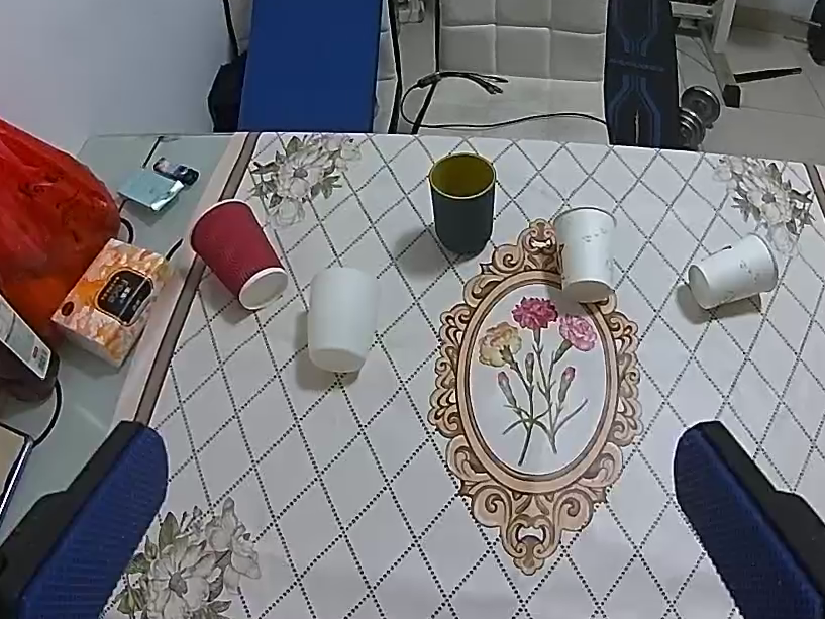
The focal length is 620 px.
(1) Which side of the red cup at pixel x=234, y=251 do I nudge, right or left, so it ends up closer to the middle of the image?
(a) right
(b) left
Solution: (b) left
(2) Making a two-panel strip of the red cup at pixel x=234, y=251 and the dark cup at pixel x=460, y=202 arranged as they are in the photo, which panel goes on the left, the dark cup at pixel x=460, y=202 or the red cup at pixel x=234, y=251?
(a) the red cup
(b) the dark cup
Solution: (a) the red cup
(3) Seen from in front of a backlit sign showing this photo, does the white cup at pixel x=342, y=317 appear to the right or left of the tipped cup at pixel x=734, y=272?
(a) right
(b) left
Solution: (b) left
